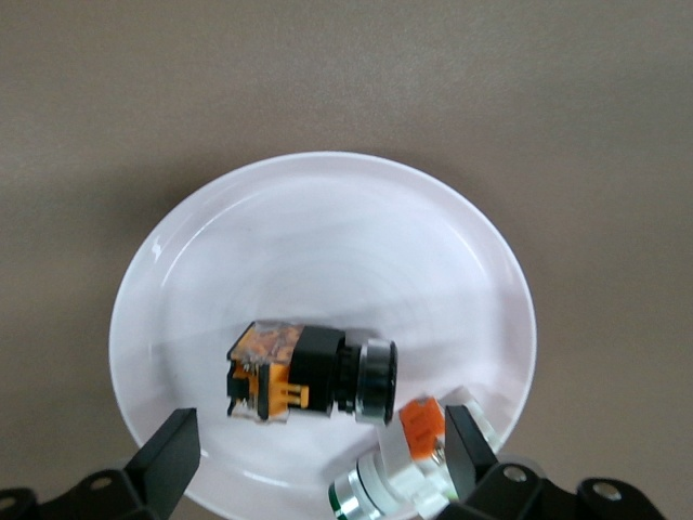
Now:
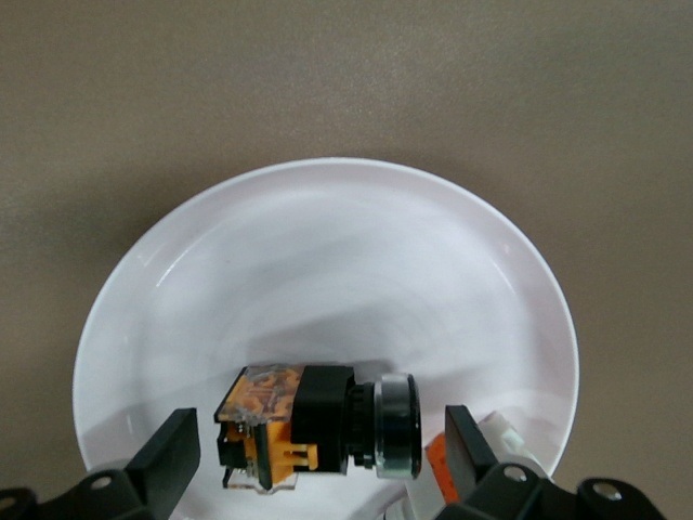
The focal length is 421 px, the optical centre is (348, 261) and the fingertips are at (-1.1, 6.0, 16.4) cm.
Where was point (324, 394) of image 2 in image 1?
[319, 349]
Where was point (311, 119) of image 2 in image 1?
[333, 117]
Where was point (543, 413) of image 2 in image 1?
[501, 390]
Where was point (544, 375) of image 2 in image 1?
[506, 359]
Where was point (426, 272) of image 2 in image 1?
[415, 258]
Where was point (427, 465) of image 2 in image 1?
[398, 423]
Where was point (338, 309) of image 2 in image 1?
[337, 281]
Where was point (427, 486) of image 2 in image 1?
[396, 439]
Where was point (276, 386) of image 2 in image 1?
[279, 338]
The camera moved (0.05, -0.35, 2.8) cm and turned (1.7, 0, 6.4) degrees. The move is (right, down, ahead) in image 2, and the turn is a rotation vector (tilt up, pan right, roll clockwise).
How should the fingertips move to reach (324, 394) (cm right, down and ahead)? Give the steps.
Match in image 1: (319, 349)
Lens distortion: small
Corrected for the turn = (319, 349) rotated by (-1.7, 0, -6.4) degrees = (330, 365)
Parallax in y = 365 − 394 = -29 px
Pixels from centre = 365 − 261 = 104 px
Depth = (focal length × move down − pixels from centre × move ahead) ÷ parallax = (421 × (-0.35) − 104 × 2.8) ÷ (-29) = (-147.35 − 291.2) ÷ (-29) = -438.55 ÷ (-29) = 15.1 cm
Right of the camera = (x − centre x) × depth ÷ focal length = (324 − 348) × 15.1 ÷ 421 = -0.9 cm
Down from the camera = (y − centre y) × depth ÷ focal length = (394 − 261) × 15.1 ÷ 421 = 4.8 cm
Offset = (right, down, depth) − fingertips = (-0.9, 4.8, 15.1) − (-1.1, 6.0, 16.4) = (0.2, -1.2, -1.3) cm
Between the fingers? maybe
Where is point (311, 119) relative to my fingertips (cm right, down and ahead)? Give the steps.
Match in image 1: (333, 117)
Lens distortion: small
Corrected for the turn = (333, 117) rotated by (-1.7, 0, -6.4) degrees = (318, 133)
Parallax in y = 133 − 119 = 14 px
Pixels from centre = 133 − 261 = -128 px
Depth = (focal length × move down − pixels from centre × move ahead) ÷ parallax = (421 × (-0.35) − (-128) × 2.8) ÷ 14 = (-147.35 − (-358.4)) ÷ 14 = 211.05 ÷ 14 = 15.1 cm
Right of the camera = (x − centre x) × depth ÷ focal length = (311 − 348) × 15.1 ÷ 421 = -1.3 cm
Down from the camera = (y − centre y) × depth ÷ focal length = (119 − 261) × 15.1 ÷ 421 = -5.1 cm
Offset = (right, down, depth) − fingertips = (-1.3, -5.1, 15.1) − (-1.1, 6.0, 16.4) = (-0.2, -11.1, -1.3) cm
Between the fingers? no
